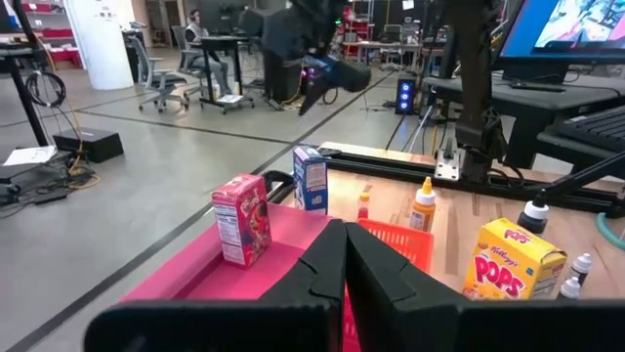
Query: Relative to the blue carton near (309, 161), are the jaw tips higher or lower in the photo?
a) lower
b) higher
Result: a) lower
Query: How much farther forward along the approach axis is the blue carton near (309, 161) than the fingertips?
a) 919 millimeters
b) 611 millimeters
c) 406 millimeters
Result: c) 406 millimeters
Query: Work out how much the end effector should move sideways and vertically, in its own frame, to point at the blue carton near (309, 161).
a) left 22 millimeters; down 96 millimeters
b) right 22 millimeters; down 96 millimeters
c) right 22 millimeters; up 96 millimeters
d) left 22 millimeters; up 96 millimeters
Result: a) left 22 millimeters; down 96 millimeters
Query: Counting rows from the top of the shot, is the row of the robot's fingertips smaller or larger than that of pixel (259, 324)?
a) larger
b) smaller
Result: b) smaller
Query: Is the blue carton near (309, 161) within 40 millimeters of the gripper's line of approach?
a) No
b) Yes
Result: a) No
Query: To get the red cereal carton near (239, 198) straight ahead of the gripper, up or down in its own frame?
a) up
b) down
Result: b) down
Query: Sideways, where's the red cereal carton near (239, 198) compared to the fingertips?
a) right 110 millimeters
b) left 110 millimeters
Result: b) left 110 millimeters
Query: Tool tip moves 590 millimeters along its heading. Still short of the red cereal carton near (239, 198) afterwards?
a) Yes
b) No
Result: b) No
